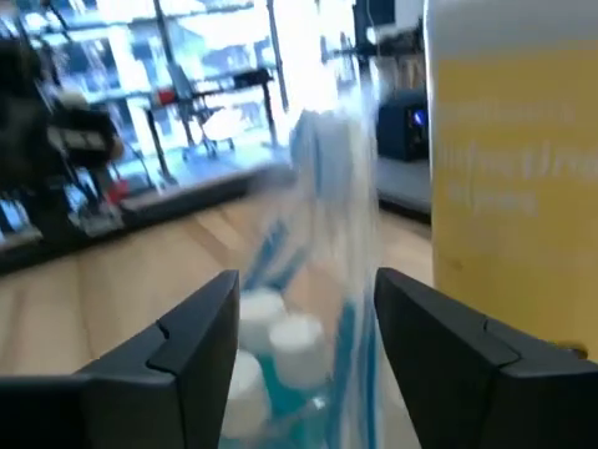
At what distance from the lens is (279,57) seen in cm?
449.8

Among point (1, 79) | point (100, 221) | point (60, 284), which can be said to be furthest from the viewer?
point (100, 221)

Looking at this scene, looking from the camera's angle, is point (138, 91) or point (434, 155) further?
point (138, 91)

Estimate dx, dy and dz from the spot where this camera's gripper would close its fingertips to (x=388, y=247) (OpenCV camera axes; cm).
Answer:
(8.4, 0.5, 30.4)

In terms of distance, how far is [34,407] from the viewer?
3.3cm

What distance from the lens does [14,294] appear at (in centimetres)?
43.0

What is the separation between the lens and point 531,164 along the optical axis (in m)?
0.175

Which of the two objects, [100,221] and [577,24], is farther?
[100,221]

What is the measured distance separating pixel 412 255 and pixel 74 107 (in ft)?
1.163

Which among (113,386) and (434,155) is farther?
(434,155)

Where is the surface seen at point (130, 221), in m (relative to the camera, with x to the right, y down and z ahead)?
(-0.233, -0.004, 0.546)

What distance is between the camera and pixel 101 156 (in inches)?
15.85

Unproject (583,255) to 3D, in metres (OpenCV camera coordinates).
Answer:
(0.125, 0.013, 0.184)

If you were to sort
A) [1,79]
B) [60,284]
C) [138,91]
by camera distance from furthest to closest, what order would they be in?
[138,91], [60,284], [1,79]

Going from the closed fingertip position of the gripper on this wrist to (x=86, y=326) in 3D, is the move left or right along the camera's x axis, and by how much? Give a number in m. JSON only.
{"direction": "left", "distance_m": 0.199}

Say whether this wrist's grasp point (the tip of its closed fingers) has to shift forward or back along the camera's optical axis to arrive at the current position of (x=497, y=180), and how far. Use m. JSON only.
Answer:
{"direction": "forward", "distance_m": 0.076}

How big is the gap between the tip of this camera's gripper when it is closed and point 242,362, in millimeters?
58

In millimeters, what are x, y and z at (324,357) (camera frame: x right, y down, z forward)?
(10, 52, 159)

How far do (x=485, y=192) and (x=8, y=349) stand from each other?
393 mm

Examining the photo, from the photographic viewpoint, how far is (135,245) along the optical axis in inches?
20.20

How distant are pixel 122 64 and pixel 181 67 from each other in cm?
57.5

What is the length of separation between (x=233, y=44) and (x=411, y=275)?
448.6 centimetres

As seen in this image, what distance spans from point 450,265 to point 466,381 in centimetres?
16.9

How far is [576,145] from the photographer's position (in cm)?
16.6

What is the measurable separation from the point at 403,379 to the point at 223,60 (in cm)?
464.7

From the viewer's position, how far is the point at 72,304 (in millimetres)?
396

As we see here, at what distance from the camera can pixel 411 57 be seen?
3.702 m
